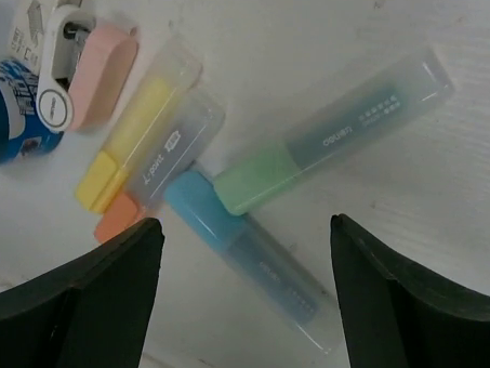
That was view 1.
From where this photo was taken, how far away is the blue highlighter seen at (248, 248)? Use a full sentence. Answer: Measured from the camera, the blue highlighter seen at (248, 248) is 21.7 cm away.
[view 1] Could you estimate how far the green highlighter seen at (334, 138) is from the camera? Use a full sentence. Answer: Looking through the camera, the green highlighter seen at (334, 138) is about 18.0 cm away.
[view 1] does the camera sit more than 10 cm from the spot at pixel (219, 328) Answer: yes
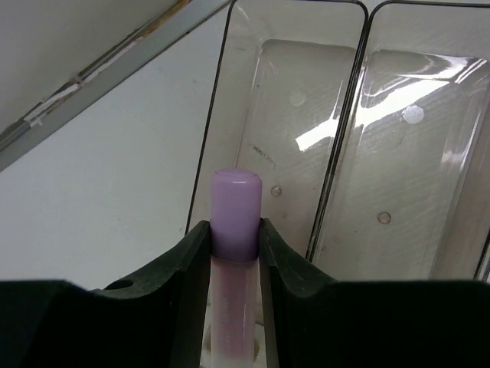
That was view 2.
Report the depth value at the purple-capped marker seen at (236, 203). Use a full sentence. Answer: The purple-capped marker seen at (236, 203) is at a depth of 13.0 cm.
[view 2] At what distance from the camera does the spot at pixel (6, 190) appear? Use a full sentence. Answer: The estimated depth of the spot at pixel (6, 190) from the camera is 34.7 cm.
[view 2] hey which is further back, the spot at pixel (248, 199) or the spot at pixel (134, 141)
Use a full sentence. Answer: Comparing the spot at pixel (248, 199) with the spot at pixel (134, 141), the object at greater depth is the spot at pixel (134, 141).
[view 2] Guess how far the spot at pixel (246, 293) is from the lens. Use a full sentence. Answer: From where the picture was taken, the spot at pixel (246, 293) is about 14.4 cm away.
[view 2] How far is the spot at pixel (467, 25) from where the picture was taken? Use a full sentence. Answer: The spot at pixel (467, 25) lies at roughly 18.5 cm from the camera.
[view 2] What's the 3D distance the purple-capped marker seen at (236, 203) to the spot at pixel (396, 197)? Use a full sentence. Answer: The actual distance between the purple-capped marker seen at (236, 203) and the spot at pixel (396, 197) is close to 13.2 cm.
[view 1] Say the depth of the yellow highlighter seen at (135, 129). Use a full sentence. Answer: The estimated depth of the yellow highlighter seen at (135, 129) from the camera is 22.8 cm.
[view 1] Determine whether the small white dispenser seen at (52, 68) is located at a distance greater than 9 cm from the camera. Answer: yes
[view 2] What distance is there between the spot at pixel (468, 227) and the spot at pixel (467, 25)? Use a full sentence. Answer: The real-world distance between the spot at pixel (468, 227) and the spot at pixel (467, 25) is approximately 12.7 cm.
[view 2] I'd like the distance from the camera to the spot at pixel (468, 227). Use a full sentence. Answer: From the lens, the spot at pixel (468, 227) is about 19.4 cm away.
